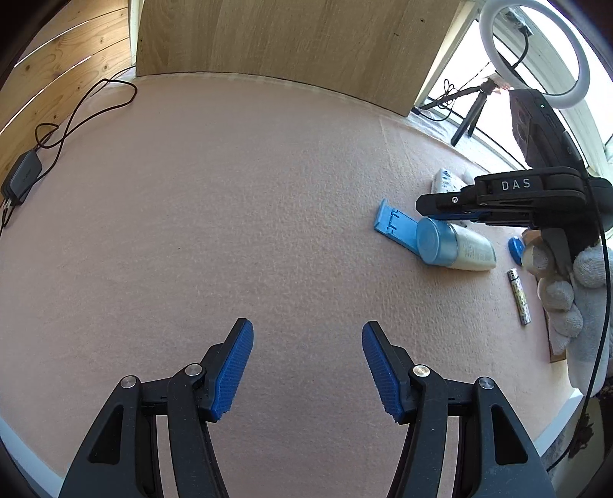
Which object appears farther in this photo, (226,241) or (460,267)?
(460,267)

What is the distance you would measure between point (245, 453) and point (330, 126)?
1.131ft

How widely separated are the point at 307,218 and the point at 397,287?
3.70 inches

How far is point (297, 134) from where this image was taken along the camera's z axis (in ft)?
0.803

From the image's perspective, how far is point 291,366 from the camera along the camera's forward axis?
0.460ft

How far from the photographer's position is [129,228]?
150mm

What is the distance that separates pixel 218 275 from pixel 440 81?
58.1 cm

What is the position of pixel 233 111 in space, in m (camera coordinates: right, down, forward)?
(-0.094, -0.188, 0.242)

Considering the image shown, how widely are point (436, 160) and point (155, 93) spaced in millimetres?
459

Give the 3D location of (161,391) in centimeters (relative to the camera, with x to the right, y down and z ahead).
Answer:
(-5.3, 4.7, 6.4)

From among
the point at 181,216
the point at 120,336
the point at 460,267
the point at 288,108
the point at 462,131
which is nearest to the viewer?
the point at 120,336

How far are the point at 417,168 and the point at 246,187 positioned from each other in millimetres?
227

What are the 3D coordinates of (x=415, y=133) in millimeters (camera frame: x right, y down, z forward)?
(186, -223, 335)

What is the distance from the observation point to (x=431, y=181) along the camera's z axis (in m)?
0.274

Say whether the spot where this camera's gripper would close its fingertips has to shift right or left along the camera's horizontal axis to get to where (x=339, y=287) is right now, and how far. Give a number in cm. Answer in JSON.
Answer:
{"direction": "right", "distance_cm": 2.3}

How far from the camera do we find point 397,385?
6.8cm

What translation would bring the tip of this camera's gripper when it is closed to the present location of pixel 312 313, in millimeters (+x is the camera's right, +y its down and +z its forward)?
(3, 1, 29)

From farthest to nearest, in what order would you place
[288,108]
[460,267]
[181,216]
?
1. [288,108]
2. [460,267]
3. [181,216]

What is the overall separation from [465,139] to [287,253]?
577 mm

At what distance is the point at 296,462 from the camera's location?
0.363 feet

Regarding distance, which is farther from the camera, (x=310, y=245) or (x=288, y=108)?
(x=288, y=108)

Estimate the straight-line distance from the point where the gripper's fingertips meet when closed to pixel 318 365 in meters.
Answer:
0.037

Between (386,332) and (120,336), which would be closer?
(120,336)

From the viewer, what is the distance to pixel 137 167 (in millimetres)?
175

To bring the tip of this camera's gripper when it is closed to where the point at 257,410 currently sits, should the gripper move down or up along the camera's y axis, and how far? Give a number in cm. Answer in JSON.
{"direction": "down", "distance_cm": 5.7}

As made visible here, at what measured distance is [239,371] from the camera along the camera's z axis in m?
0.092

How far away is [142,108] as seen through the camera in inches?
8.51
